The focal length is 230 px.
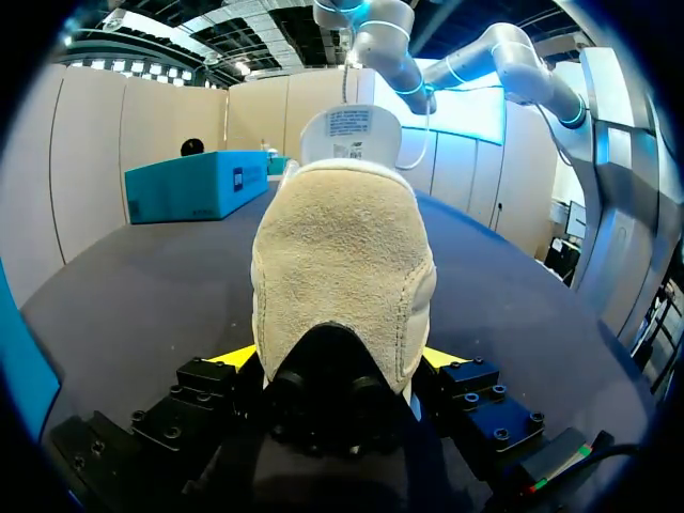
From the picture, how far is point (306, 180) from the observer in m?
0.07

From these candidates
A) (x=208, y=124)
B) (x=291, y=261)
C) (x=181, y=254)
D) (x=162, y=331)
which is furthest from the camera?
(x=208, y=124)

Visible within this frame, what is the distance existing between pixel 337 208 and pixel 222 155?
42.8 centimetres

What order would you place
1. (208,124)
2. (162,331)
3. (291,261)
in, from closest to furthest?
(291,261)
(162,331)
(208,124)

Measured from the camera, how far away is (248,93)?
78.66 inches

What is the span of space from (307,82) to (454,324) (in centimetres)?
262.0

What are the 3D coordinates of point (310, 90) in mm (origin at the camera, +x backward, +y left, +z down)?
(-1877, 311, -1819)

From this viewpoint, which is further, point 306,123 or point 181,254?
point 306,123

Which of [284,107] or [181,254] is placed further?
[284,107]

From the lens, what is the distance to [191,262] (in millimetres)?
248

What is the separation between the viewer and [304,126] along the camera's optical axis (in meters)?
2.08

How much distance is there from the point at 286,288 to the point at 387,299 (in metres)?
0.03

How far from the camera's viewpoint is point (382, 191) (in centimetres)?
6.8

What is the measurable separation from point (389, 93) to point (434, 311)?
1859mm

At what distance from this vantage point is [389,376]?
0.07m

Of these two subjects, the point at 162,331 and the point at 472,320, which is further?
the point at 472,320

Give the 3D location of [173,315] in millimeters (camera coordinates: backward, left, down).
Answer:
(-159, 149, 48)

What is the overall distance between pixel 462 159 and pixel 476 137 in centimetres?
60.5

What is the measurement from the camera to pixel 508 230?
199.2 centimetres

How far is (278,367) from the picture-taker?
0.229ft

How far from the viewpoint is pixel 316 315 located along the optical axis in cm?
6.9

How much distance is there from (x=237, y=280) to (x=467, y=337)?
229 mm

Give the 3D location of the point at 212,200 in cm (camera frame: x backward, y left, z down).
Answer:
(-38.6, 25.3, -12.2)
